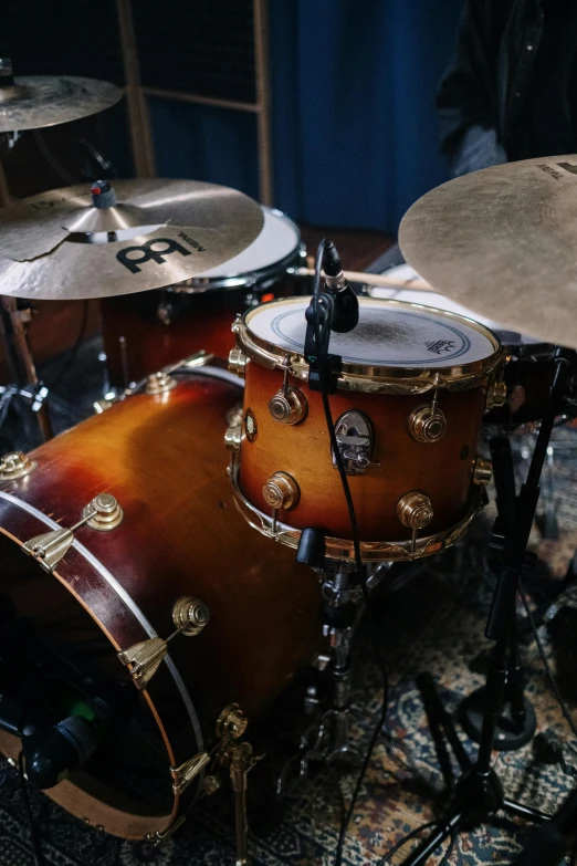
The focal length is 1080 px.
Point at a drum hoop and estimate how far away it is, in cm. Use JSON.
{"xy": [371, 371], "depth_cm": 116.5}
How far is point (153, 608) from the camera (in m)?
1.291
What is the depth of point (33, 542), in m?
1.279
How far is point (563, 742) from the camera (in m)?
1.585
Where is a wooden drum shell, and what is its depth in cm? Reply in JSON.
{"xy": [387, 451], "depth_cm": 121.0}
